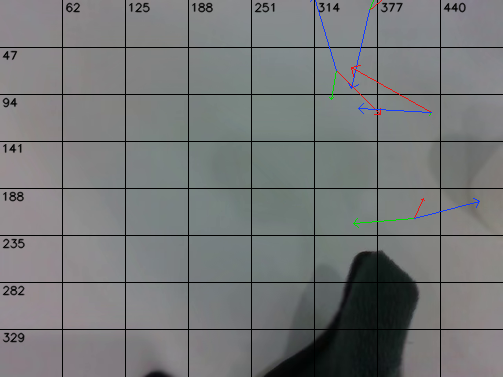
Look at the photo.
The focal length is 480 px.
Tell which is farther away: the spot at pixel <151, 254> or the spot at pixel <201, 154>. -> The spot at pixel <201, 154>
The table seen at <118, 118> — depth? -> 0.268 m
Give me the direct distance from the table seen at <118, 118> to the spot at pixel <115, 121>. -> 0.003 m
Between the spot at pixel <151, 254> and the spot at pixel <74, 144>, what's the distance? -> 0.073 m
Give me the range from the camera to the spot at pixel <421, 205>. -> 0.297 m
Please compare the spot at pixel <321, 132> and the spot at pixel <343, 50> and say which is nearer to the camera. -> The spot at pixel <321, 132>
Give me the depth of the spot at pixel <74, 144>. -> 0.252 m
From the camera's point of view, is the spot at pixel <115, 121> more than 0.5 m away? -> No
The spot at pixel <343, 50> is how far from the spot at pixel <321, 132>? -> 0.083 m
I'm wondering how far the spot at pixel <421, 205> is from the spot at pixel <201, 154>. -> 0.139 m
